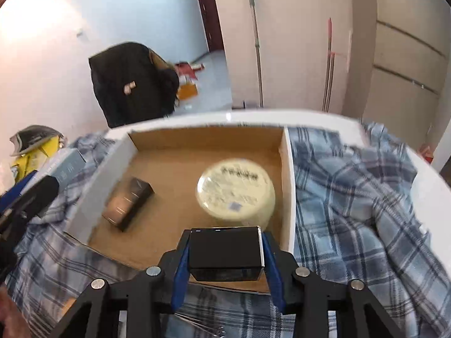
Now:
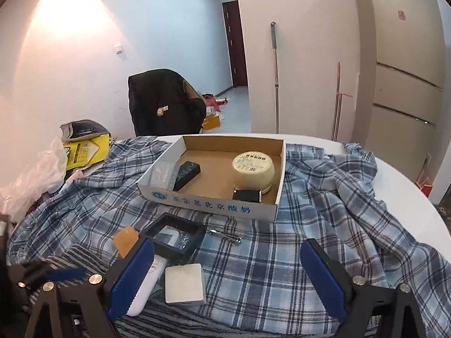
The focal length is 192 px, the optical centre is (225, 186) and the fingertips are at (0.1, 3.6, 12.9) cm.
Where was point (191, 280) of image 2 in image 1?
out of view
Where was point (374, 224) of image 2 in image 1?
[421, 283]
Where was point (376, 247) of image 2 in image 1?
[417, 321]
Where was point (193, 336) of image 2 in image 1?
out of view
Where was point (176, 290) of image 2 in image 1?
out of view
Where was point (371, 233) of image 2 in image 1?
[414, 298]
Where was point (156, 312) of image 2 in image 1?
out of view
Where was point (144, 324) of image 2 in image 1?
out of view
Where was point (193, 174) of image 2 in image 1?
[143, 201]
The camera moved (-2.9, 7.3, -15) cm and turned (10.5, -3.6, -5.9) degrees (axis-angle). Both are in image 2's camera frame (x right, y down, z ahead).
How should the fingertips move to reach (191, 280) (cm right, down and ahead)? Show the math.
Same point in image 1: out of view, so can't triangulate
Estimated depth ≈ 20.0 cm
Right of the camera ≈ -3.9 cm
Down from the camera ≈ 10.8 cm
Offset = (right, down, depth) - fingertips = (-3.9, 10.8, 20.0) - (0.1, 3.6, 12.9) = (-4.0, 7.2, 7.1) cm
Would the fingertips close on that exact spot? no
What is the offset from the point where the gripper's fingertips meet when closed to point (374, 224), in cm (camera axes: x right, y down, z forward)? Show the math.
Same point in image 1: (421, 283)
Lens distortion: too large to triangulate
Estimated depth ≈ 20.8 cm
Right of the camera ≈ 21.3 cm
Down from the camera ≈ 5.5 cm
Offset = (right, down, depth) - fingertips = (21.3, 5.5, 20.8) - (0.1, 3.6, 12.9) = (21.2, 1.9, 7.9) cm
Would the fingertips close on that exact spot? no
